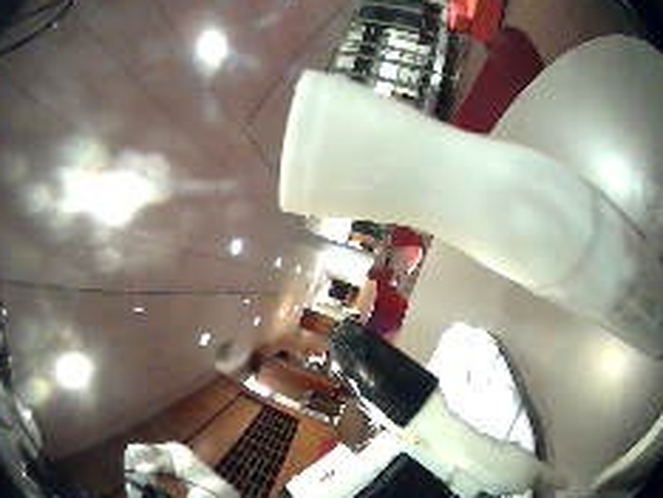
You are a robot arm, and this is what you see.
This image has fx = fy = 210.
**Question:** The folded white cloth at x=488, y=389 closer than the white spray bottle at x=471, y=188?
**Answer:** No.

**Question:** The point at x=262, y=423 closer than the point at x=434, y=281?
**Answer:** No.

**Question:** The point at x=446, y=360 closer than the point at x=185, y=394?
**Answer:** Yes.

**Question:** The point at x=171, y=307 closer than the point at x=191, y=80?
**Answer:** No.

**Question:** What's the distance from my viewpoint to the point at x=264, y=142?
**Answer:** 326 cm.

